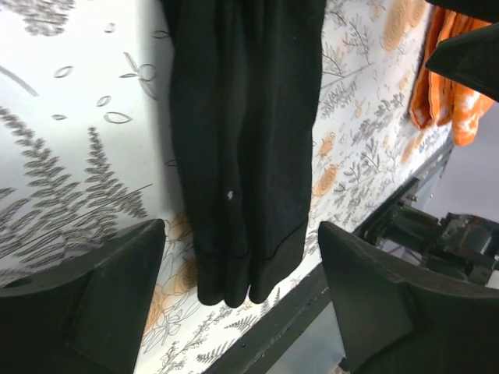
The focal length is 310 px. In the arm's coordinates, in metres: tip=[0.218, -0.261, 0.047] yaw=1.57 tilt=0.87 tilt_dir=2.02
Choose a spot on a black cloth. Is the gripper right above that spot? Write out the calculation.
Black cloth: at (246, 70)
Where the gripper would land: (240, 226)
Offset right in the image: about 0.011 m
Offset up in the image: about 0.070 m
Image right, in the arm's axes = (cos(yaw), sin(yaw)) = (cos(1.57), sin(1.57)) = (0.001, 1.000)
Image up, in the arm's axes = (-sin(yaw), cos(yaw)) = (-1.000, 0.001)
Move = offset right * image right + offset up * image up = 0.011 * (0.001, 1.000) + 0.070 * (-1.000, 0.001) = (-0.070, 0.011) m
New position = tip + move = (0.218, -0.261) + (-0.070, 0.011) = (0.148, -0.250) m
Length of the move = sqrt((-0.070)^2 + 0.011^2) = 0.071 m
Lined up (within 0.02 m)? 0.071 >= 0.02, so no
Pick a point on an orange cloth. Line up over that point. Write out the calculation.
Orange cloth: at (440, 100)
Where the gripper would land: (240, 226)
Offset right in the image: about 0.318 m
Offset up in the image: about 0.004 m
Image right, in the arm's axes = (cos(yaw), sin(yaw)) = (cos(1.57), sin(1.57)) = (0.001, 1.000)
Image up, in the arm's axes = (-sin(yaw), cos(yaw)) = (-1.000, 0.001)
Move = offset right * image right + offset up * image up = 0.318 * (0.001, 1.000) + 0.004 * (-1.000, 0.001) = (-0.004, 0.318) m
New position = tip + move = (0.218, -0.261) + (-0.004, 0.318) = (0.214, 0.057) m
Length of the move = sqrt((-0.004)^2 + 0.318^2) = 0.318 m
Lined up to begin with (within 0.02 m)? 0.318 >= 0.02, so no
